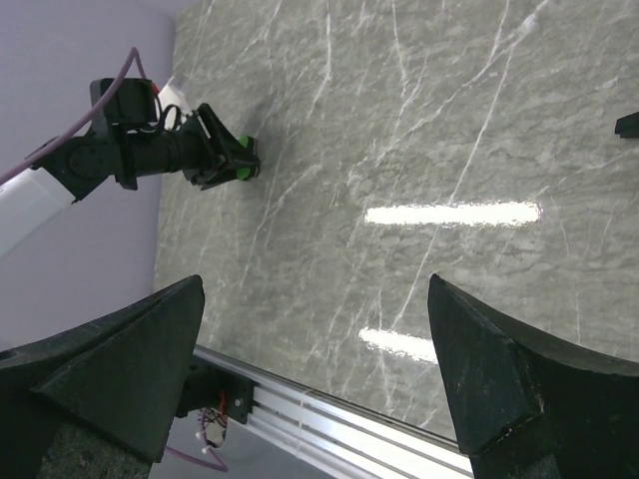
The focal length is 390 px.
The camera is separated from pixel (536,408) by 3 in.
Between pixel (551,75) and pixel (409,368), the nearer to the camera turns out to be pixel (551,75).
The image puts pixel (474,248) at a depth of 16 in.
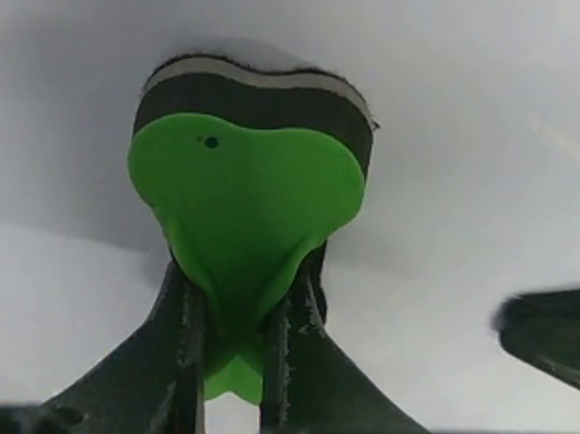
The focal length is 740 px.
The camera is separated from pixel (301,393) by 3 in.
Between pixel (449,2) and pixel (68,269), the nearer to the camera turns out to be pixel (449,2).
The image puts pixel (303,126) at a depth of 4 in.
